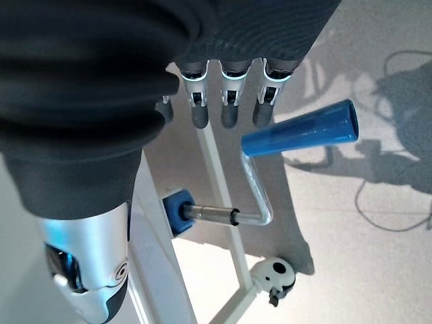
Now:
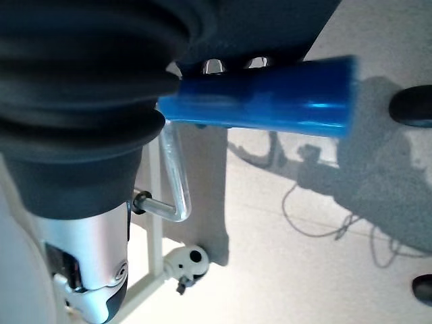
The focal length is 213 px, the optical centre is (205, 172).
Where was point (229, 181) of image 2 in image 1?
[293, 190]
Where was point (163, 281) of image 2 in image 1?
[255, 295]
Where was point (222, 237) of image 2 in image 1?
[301, 246]
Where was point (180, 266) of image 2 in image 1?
[267, 278]
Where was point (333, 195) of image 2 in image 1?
[410, 182]
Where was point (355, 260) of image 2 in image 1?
out of view
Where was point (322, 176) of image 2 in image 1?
[393, 163]
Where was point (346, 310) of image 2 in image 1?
out of view
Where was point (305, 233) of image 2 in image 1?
[392, 226]
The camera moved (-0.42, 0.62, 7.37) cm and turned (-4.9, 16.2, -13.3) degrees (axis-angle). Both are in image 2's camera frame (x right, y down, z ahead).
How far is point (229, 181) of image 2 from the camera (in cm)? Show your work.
In image 1: (293, 190)
Lens distortion: small
Corrected for the turn = (293, 190) rotated by (4.9, -16.2, 13.3) degrees = (225, 183)
Disparity in x = 225 - 229 = -4 px, too small to triangulate
Depth: about 59.0 cm
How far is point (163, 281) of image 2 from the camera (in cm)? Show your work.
In image 1: (255, 295)
Lens distortion: small
Corrected for the turn = (255, 295) rotated by (4.9, -16.2, 13.3) degrees = (168, 272)
Disparity in y = 272 - 281 = -9 px, too small to triangulate
Depth: about 54.0 cm
